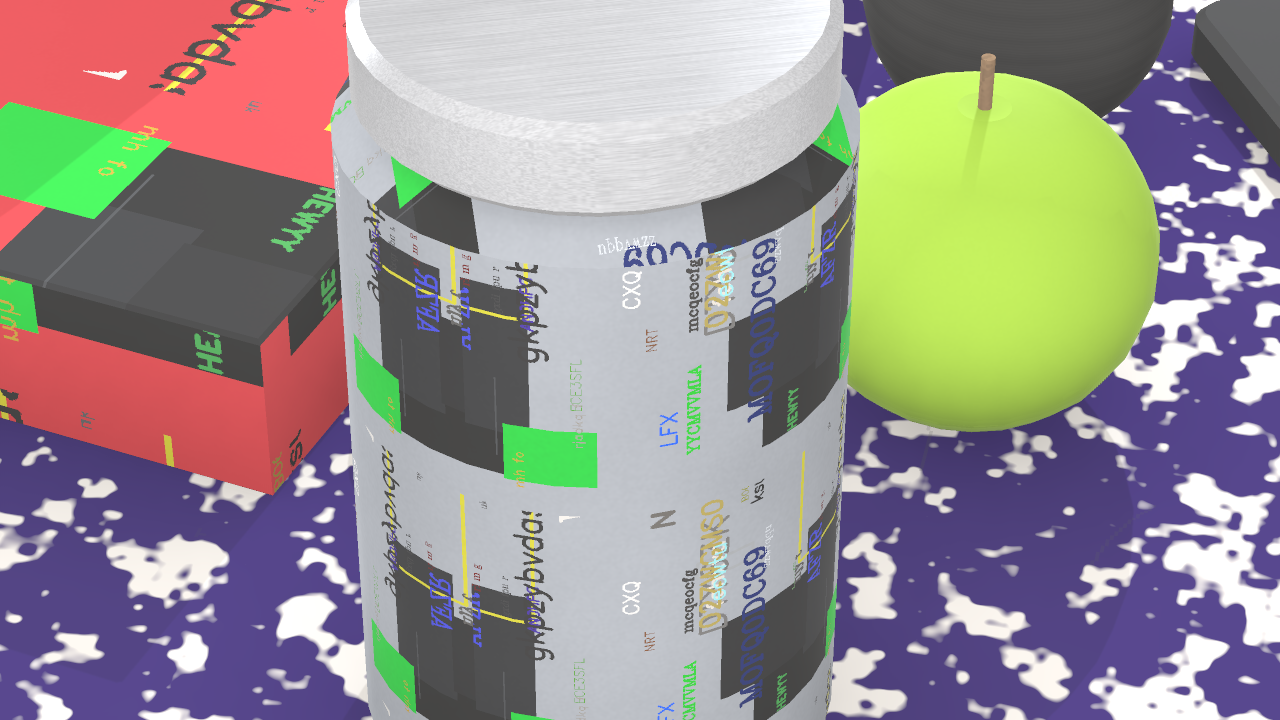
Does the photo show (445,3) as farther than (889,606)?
No

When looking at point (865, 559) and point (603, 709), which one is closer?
point (603, 709)

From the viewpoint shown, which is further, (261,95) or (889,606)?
(261,95)

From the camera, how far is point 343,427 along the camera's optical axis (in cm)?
59.0

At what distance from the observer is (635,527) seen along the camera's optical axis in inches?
18.09

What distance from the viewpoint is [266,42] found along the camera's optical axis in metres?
0.632

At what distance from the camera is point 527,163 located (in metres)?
0.427

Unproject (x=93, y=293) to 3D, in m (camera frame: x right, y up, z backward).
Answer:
(-0.096, 0.012, -0.564)

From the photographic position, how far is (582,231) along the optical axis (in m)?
0.433

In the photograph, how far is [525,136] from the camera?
42.5 cm

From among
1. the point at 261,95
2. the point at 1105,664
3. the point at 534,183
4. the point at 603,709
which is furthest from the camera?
the point at 261,95

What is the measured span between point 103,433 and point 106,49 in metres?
0.089

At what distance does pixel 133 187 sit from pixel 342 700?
11.5 cm

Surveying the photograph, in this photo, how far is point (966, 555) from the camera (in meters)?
0.561

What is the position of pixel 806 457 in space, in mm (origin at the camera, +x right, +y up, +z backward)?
(24, -14, -472)

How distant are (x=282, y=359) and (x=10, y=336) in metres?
0.053

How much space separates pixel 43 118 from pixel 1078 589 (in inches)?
8.46

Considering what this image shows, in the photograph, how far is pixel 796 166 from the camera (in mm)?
445

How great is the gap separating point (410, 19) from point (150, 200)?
0.507ft

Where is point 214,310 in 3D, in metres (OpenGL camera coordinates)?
(-0.074, 0.009, -0.560)

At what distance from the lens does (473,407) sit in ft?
1.479

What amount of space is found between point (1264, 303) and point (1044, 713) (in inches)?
5.05

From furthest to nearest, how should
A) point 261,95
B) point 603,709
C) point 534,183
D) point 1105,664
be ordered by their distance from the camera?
point 261,95, point 1105,664, point 603,709, point 534,183
